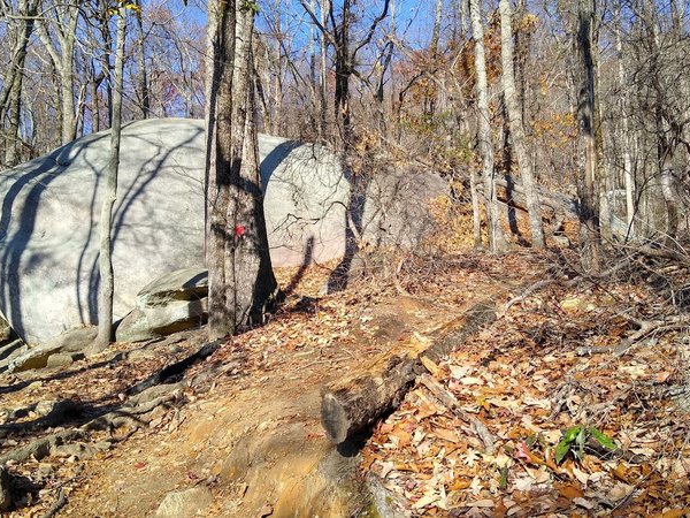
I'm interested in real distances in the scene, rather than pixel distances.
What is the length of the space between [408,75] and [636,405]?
1807 centimetres

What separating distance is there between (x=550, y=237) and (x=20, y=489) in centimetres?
1292

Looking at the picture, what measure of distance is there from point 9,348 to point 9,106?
334 inches

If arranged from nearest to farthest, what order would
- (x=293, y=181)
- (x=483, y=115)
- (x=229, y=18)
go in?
(x=229, y=18), (x=483, y=115), (x=293, y=181)

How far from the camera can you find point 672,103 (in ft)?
22.8

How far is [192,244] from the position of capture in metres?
13.9

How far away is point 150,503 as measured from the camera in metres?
5.94

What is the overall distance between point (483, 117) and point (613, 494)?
10.2 metres

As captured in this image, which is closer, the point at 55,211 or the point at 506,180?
the point at 55,211

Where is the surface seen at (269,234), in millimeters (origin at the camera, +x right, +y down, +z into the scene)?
(-1743, -574, 14750)

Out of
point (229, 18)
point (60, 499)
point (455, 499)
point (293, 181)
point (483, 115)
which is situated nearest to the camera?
point (455, 499)

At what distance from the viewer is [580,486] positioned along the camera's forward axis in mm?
4058

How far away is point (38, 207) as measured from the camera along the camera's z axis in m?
13.9

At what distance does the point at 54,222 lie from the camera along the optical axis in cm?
1379

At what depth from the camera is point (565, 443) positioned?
4319 millimetres

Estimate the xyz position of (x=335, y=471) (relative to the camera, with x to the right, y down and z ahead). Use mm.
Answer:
(-73, 1618, 4842)

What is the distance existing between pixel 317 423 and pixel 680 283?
11.1ft

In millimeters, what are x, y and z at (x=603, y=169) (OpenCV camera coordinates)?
(4912, -1695, 11991)

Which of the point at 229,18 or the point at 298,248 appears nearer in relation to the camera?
the point at 229,18

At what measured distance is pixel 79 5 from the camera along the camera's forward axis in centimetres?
816

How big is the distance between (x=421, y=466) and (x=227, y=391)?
11.8 ft

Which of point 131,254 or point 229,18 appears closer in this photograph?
point 229,18

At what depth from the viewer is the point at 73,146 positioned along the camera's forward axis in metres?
15.6
